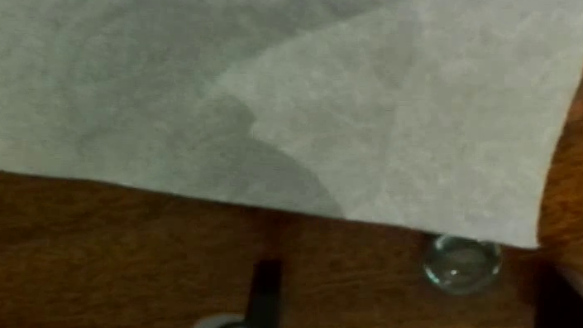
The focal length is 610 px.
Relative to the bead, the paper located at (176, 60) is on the left in the image.
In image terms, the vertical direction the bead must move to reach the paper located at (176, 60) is up.
